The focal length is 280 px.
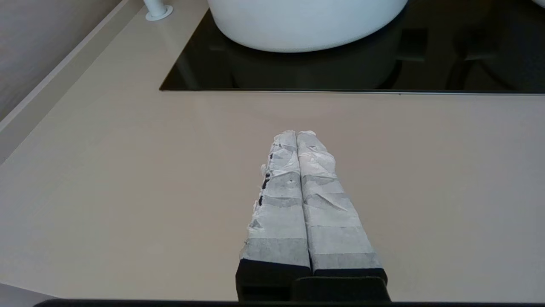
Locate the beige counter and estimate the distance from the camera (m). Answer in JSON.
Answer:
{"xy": [127, 192], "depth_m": 0.313}

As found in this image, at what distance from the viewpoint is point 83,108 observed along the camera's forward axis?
41.9 centimetres

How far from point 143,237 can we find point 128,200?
0.054 metres

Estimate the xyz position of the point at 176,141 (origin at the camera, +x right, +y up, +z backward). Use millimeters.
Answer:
(-120, 19, -344)

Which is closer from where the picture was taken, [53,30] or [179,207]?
[179,207]

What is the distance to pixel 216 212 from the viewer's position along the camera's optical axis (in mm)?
279

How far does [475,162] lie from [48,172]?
0.488 m

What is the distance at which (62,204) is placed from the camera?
318 millimetres

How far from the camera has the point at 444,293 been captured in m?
0.205

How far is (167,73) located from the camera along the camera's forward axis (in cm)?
43.2

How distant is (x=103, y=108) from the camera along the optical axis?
1.349 feet

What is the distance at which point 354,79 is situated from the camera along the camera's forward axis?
1.136ft

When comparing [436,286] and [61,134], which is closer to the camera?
[436,286]

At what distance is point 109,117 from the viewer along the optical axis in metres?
0.397

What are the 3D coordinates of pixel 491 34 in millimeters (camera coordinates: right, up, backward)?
(276, 154, -348)

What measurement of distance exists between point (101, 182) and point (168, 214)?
0.110 metres

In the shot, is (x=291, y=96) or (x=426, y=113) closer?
(x=426, y=113)

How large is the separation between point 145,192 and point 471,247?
0.315m
